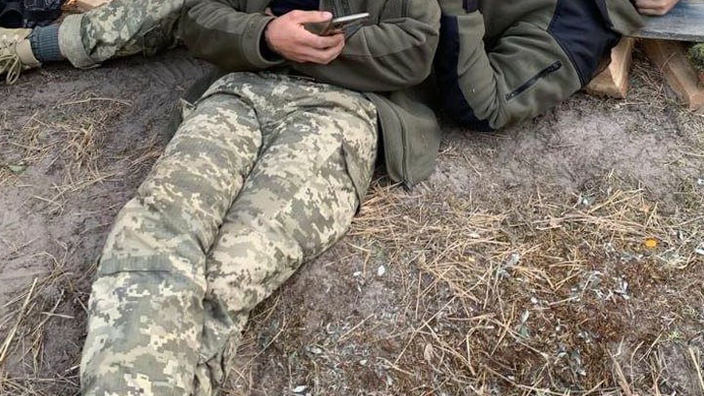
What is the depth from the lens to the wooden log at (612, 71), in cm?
326.8
